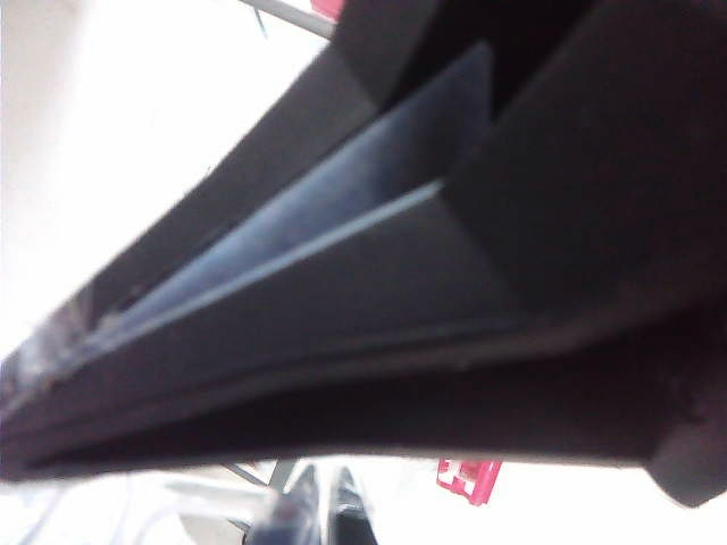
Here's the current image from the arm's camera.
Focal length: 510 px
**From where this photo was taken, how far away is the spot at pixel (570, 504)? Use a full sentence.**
Seen from the camera, the spot at pixel (570, 504) lies at a depth of 0.936 m.

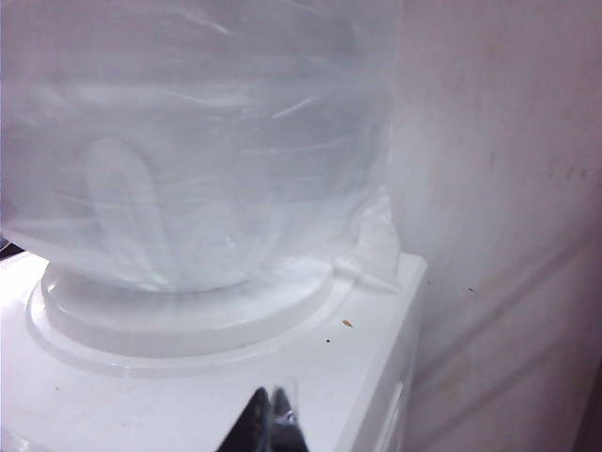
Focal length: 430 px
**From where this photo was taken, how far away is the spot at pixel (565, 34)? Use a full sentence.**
Seen from the camera, the spot at pixel (565, 34) lies at a depth of 0.301 m.

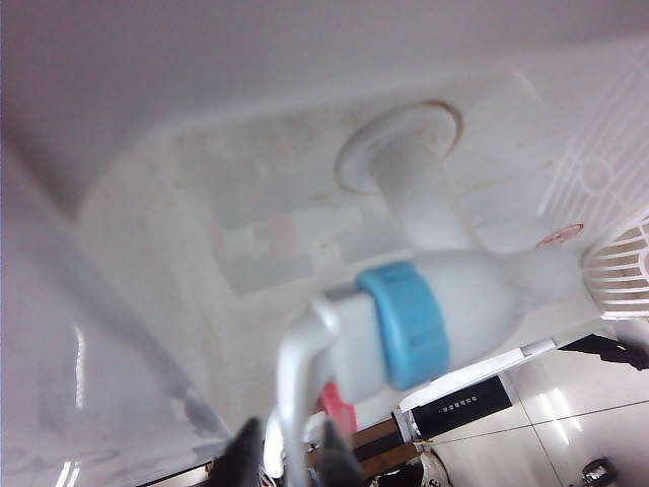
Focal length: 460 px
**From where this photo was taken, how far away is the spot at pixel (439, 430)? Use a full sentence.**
Seen from the camera, the spot at pixel (439, 430) lies at a depth of 1.477 m.

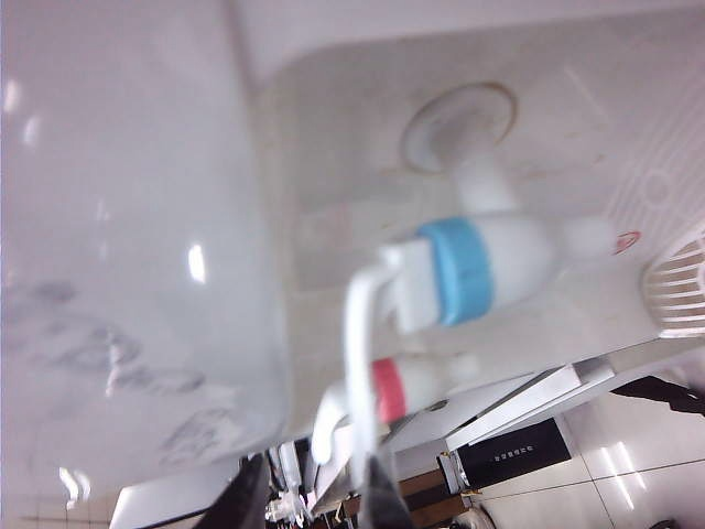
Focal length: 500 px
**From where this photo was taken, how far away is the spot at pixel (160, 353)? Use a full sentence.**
Seen from the camera, the spot at pixel (160, 353) lies at a depth of 0.111 m.

